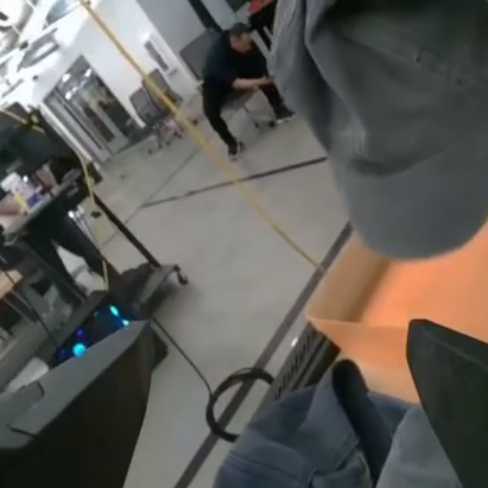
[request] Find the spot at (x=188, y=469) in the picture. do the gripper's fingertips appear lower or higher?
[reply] higher
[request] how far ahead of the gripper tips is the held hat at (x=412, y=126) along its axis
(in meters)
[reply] approx. 0.186 m
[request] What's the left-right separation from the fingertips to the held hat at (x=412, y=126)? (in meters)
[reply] right: 0.098 m
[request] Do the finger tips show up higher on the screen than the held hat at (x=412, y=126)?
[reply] no
